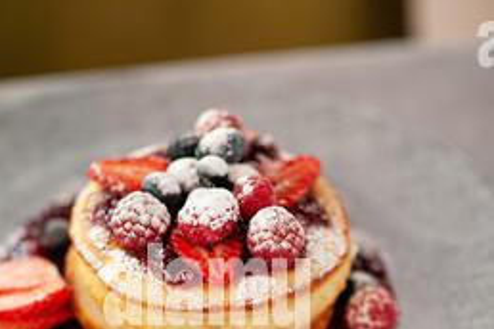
Q: what depth is the strawberry slice at column 10, row 303 at
A: 0.557 m
Q: So how far away from us is the pancake at column 192, row 310 in this picture?
A: 0.545 m
